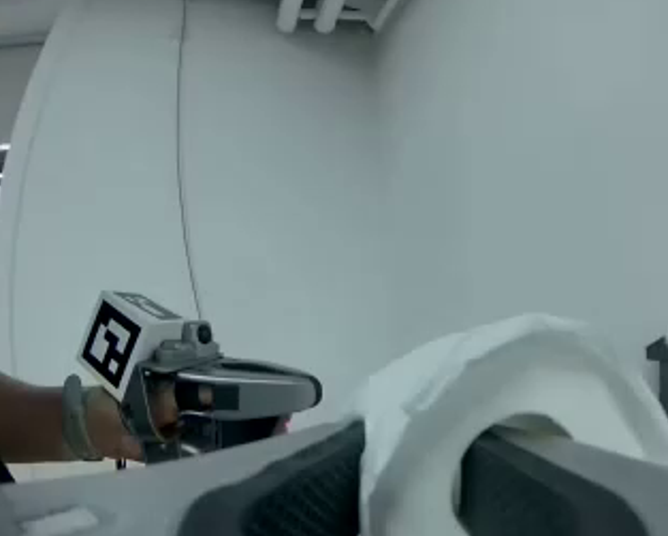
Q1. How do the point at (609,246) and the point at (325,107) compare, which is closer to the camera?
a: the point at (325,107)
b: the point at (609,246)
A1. b: the point at (609,246)

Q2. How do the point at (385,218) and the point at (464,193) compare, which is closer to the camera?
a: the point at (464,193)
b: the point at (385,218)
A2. a: the point at (464,193)

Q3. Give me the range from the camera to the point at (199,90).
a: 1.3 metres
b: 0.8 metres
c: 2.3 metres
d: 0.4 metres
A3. a: 1.3 metres

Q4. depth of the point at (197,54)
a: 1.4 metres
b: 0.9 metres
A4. a: 1.4 metres

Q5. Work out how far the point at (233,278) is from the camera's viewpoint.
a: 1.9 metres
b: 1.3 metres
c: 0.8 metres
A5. b: 1.3 metres

